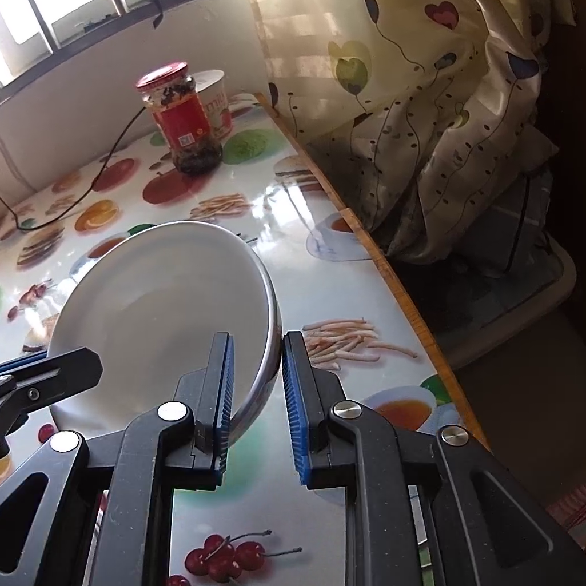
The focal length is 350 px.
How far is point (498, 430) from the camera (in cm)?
42.2
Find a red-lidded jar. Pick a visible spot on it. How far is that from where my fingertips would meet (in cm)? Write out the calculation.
Where the fingertips would meet: pixel (255, 347), depth ≈ 12.9 cm
Red-lidded jar: pixel (168, 91), depth ≈ 35.4 cm
Ahead = object depth - fingertip depth = 35.4 - 12.9 = 22.5 cm
Right of the fingertips ≈ -9.4 cm
Down from the fingertips ≈ -21.4 cm
Straight-line distance = √(ahead² + right² + down²) = √(22.5² + (-9.4)² + (-21.4)²) = 32.4 cm
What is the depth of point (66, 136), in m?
0.57
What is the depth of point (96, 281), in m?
0.16
